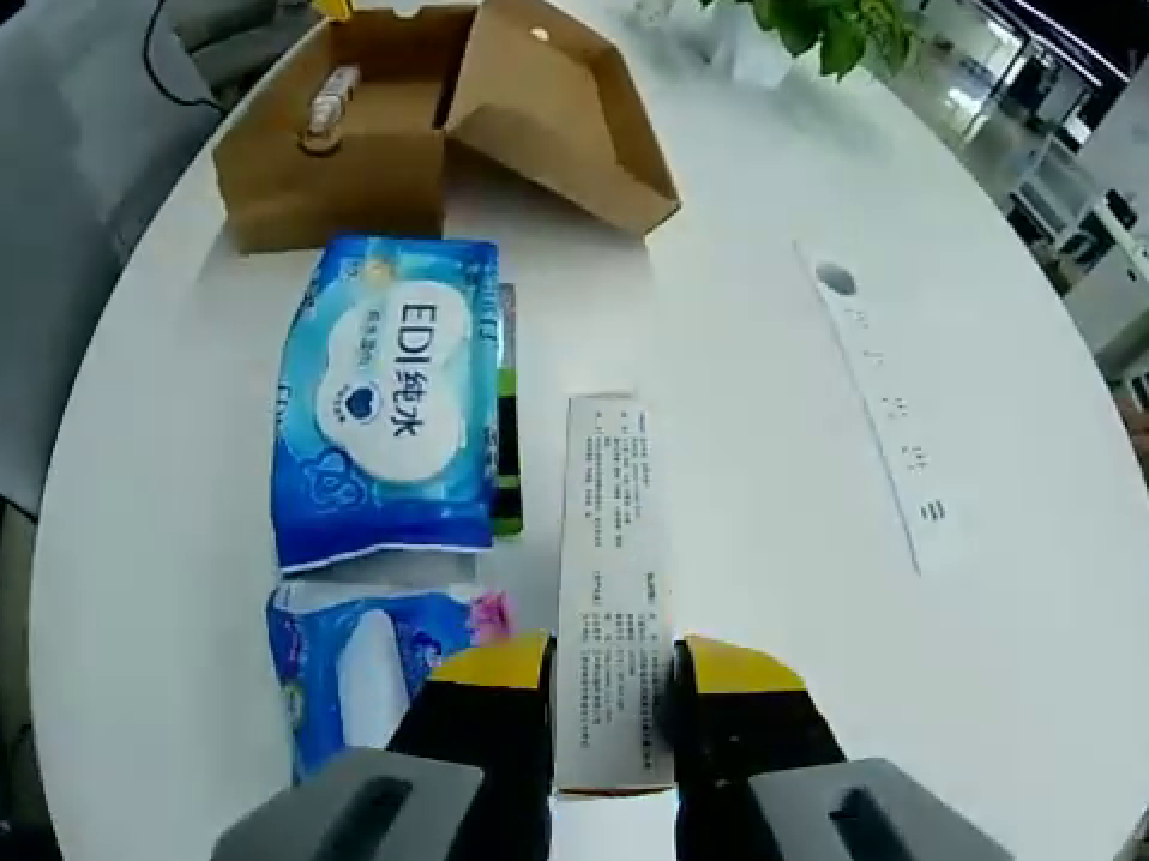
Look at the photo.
Does dragging the blue wipes pack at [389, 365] leftward take it away from the middle of the image? Yes
If this photo were flipped top-to-bottom, on which side would the blue wipes pack appear, left or right? Left
